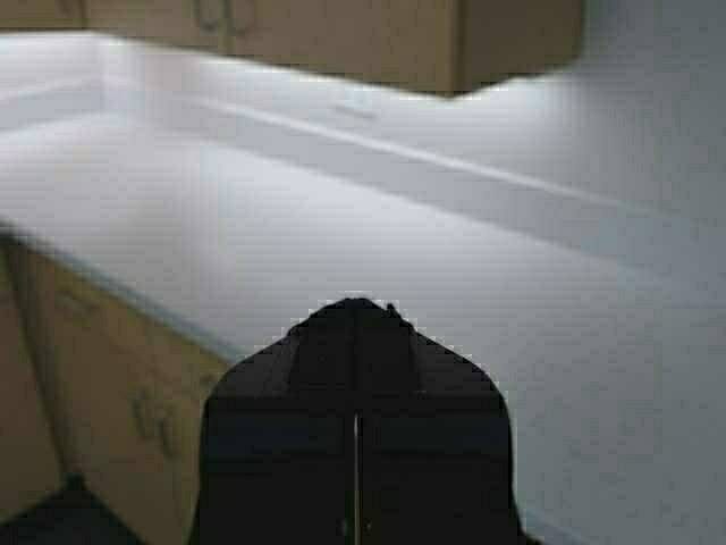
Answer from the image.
depth of the surface at <201, 392>
Measure in m.
About 1.186m.
